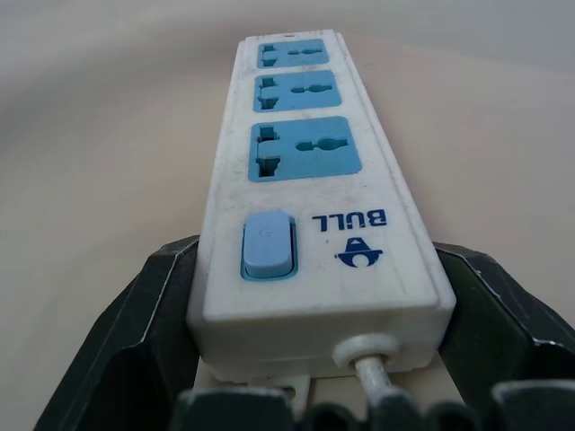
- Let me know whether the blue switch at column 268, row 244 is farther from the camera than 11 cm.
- nope
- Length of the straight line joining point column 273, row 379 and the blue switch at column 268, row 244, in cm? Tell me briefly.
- Just about 3.5 cm.
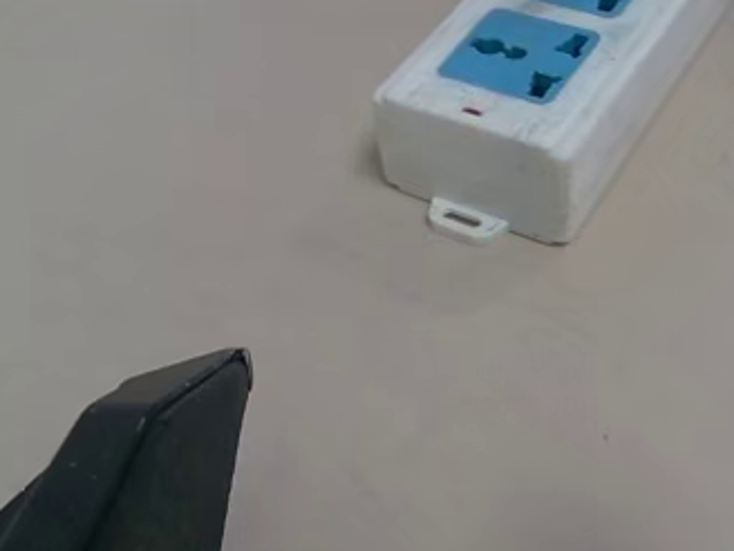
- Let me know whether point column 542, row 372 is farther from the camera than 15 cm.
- yep
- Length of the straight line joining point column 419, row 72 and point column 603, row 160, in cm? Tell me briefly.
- Just about 5.1 cm.
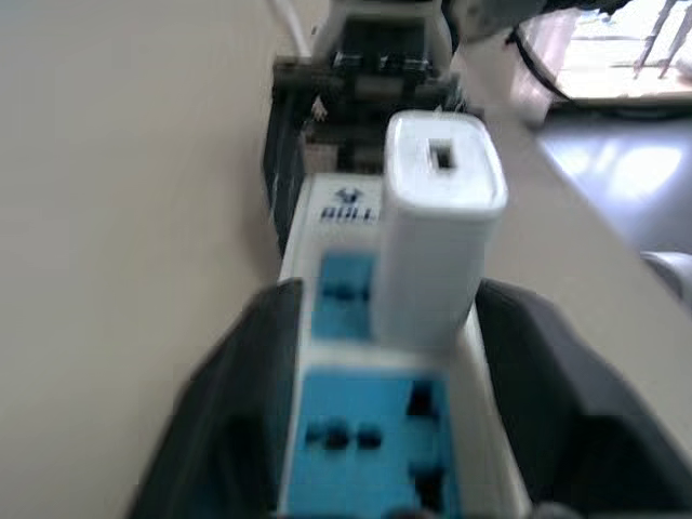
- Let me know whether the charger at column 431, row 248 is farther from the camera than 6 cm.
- yep
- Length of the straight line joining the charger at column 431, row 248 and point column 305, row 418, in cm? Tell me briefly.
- Just about 4.7 cm.
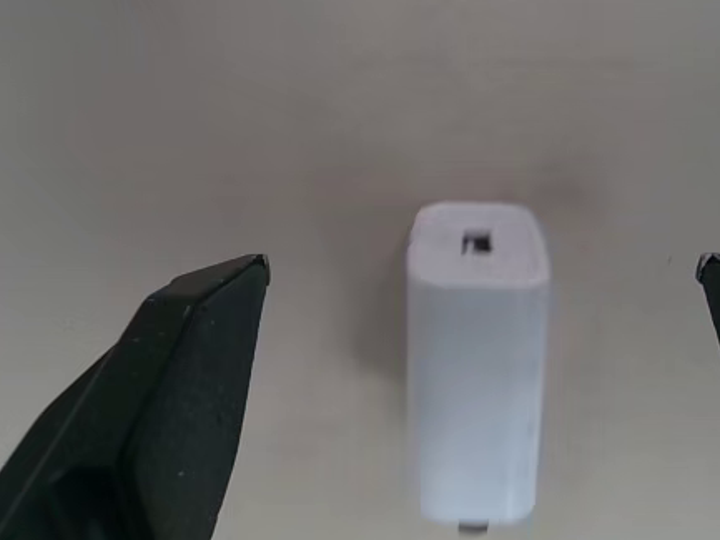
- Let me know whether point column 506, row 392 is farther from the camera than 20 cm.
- nope
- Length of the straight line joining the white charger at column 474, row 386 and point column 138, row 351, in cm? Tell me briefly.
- Just about 5.6 cm.
